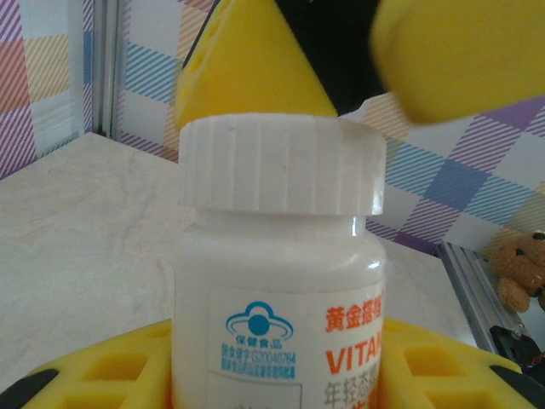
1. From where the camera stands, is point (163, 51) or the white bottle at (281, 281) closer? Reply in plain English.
The closer one is the white bottle at (281, 281).
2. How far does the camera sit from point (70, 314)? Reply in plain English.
I'd say 33.1 cm.
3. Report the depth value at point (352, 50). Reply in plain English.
About 12.2 cm.
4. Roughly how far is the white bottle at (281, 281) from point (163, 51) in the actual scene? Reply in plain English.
Roughly 64.5 cm.
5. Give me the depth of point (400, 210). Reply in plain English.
67.6 cm, roughly.
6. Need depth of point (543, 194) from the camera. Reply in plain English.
Close to 61.7 cm.
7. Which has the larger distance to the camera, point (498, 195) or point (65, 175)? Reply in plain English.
Point (498, 195) is the more distant one.
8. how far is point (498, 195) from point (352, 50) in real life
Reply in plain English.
roughly 65.3 cm
